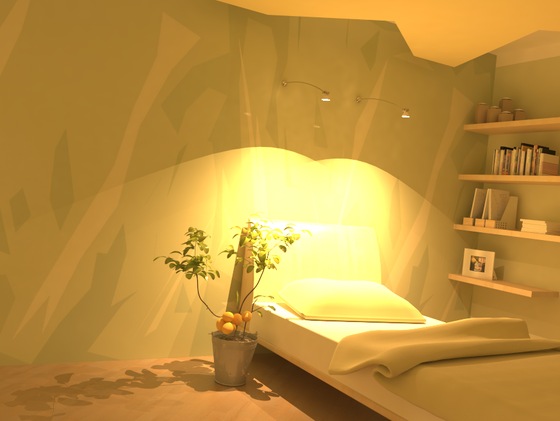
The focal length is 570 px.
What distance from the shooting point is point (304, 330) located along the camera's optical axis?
2972 mm

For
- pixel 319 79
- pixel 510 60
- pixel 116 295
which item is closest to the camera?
pixel 116 295

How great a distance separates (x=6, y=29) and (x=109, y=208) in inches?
42.6

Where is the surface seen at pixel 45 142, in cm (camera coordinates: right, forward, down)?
(-127, 303, -37)

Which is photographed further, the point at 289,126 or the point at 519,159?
the point at 519,159

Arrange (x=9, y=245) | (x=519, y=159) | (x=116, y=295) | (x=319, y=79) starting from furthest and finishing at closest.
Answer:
(x=519, y=159) → (x=319, y=79) → (x=116, y=295) → (x=9, y=245)

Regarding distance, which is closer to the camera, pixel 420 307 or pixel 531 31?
pixel 531 31

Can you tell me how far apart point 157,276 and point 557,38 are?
3304 mm

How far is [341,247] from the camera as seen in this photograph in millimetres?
3908

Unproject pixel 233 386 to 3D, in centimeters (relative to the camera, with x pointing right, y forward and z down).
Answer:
(-25, 308, 94)

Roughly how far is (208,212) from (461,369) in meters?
1.80

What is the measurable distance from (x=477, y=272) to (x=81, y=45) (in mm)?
3286

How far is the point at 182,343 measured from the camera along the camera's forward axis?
351cm

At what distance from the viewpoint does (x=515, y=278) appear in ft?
14.6

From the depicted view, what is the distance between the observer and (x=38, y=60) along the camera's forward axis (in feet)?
9.77

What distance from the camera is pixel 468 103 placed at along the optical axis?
4.61 m

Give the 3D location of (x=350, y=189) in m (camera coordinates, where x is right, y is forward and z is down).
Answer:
(0.51, 4.07, -0.15)

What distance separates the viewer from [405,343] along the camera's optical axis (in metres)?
2.67

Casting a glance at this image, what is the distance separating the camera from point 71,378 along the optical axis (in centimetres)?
293

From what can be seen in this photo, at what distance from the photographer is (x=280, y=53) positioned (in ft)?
12.2

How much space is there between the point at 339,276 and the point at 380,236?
1.94 feet

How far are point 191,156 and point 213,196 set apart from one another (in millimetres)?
282

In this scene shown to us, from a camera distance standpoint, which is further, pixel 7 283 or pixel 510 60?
pixel 510 60
